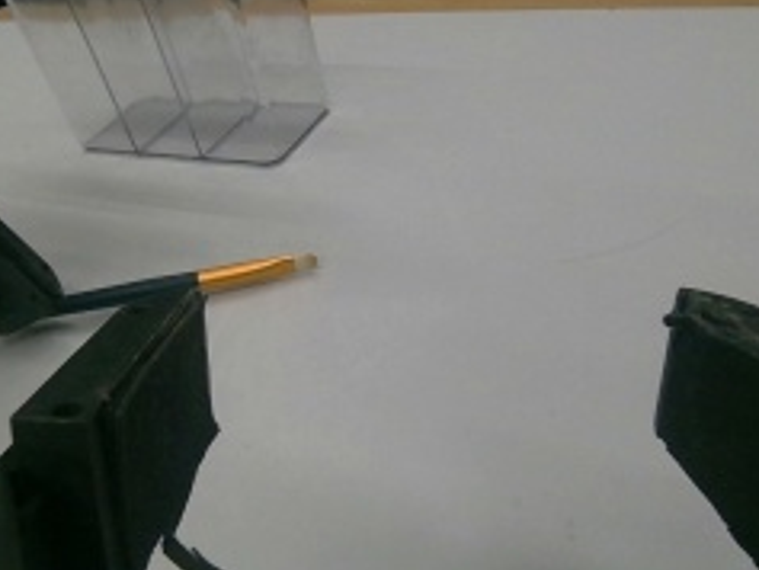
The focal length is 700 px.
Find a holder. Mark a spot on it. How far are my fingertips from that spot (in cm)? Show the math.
Where the fingertips would meet: at (434, 357), depth ≈ 11.2 cm
Holder: at (184, 43), depth ≈ 29.0 cm
Ahead = object depth - fingertip depth = 29.0 - 11.2 = 17.8 cm
Right of the fingertips ≈ -9.0 cm
Down from the fingertips ≈ -12.1 cm
Total distance = sqrt(ahead^2 + right^2 + down^2) = sqrt(17.8^2 + (-9.0)^2 + (-12.1)^2) = 23.3 cm
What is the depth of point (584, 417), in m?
0.19
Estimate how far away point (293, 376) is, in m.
0.22
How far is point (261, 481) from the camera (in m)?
0.19
